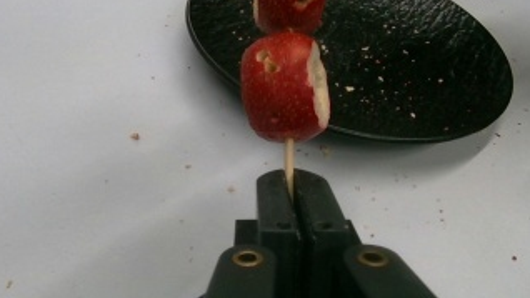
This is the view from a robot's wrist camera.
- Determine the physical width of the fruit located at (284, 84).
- 21mm.
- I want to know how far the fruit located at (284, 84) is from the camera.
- 88mm.
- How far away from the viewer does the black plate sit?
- 242mm.
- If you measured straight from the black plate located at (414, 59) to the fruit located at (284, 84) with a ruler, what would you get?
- 194mm.
